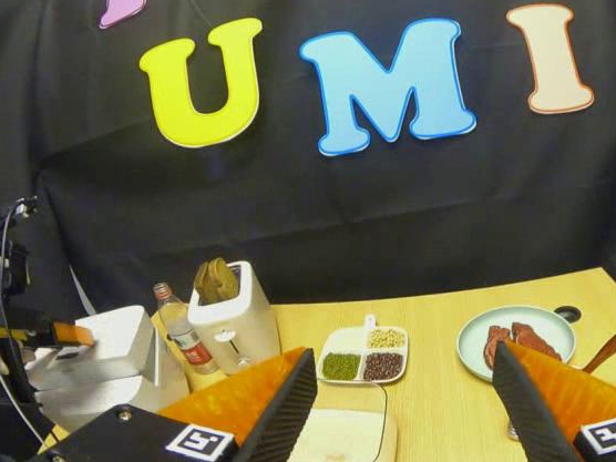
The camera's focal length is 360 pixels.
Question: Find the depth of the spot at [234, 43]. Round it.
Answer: 0.70 m

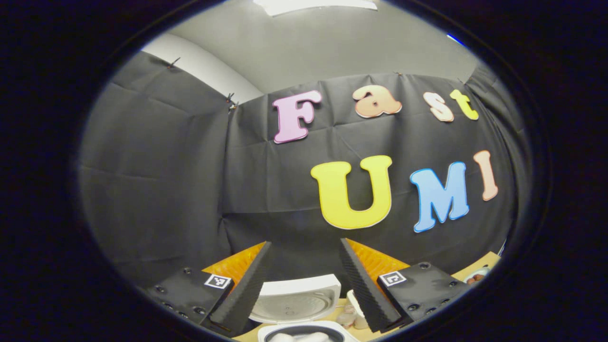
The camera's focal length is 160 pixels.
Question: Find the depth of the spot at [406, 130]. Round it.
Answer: 0.63 m

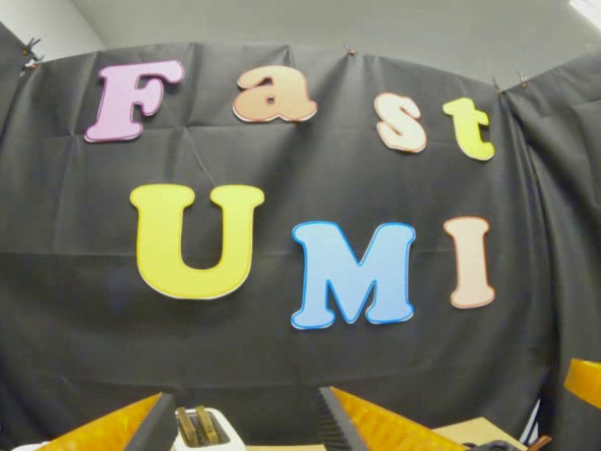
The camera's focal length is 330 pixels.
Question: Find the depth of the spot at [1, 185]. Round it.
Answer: 0.72 m

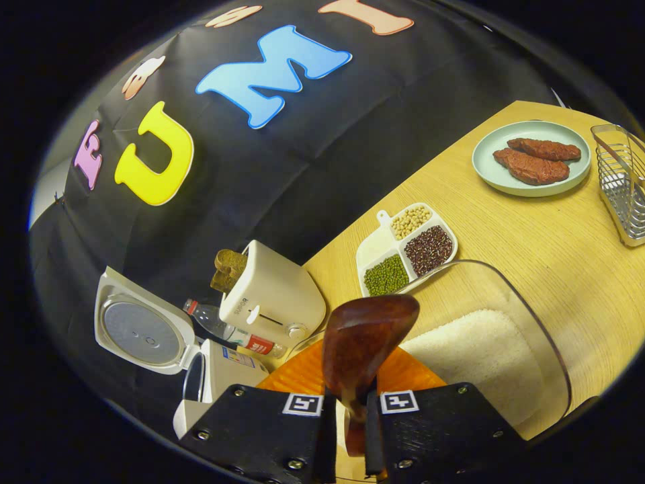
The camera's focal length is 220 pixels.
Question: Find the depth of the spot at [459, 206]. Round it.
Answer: 0.29 m

